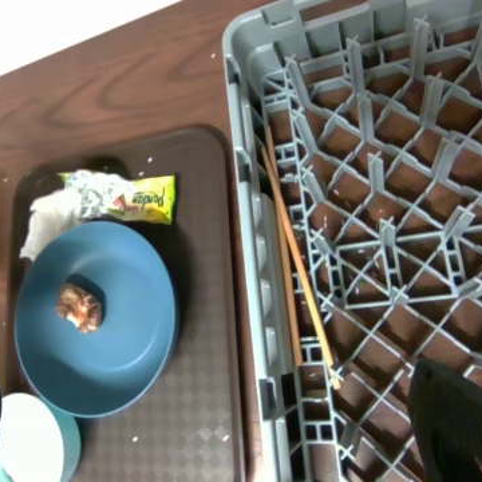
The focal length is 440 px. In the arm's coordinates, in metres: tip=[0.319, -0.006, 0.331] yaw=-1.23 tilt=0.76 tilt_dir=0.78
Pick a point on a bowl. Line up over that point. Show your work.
Bowl: pixel (93, 370)
Spot straight below the gripper: (345, 359)
Error right in the picture ~ -0.276 m
Error up in the picture ~ -0.016 m
Picture right, in the arm's axes = (cos(yaw), sin(yaw)) = (cos(-1.23), sin(-1.23)) = (0.334, -0.942)
Picture up, in the arm's axes = (-sin(yaw), cos(yaw)) = (0.942, 0.334)
Move = error right * picture right + error up * picture up = -0.276 * (0.334, -0.942) + (-0.016) * (0.942, 0.334) = (-0.107, 0.255) m
New position = tip + move = (0.319, -0.006) + (-0.107, 0.255) = (0.212, 0.249) m
Length of the move = sqrt((-0.107)**2 + 0.255**2) = 0.277 m
Lined up to begin with (within 0.02 m)? 0.277 >= 0.02, so no
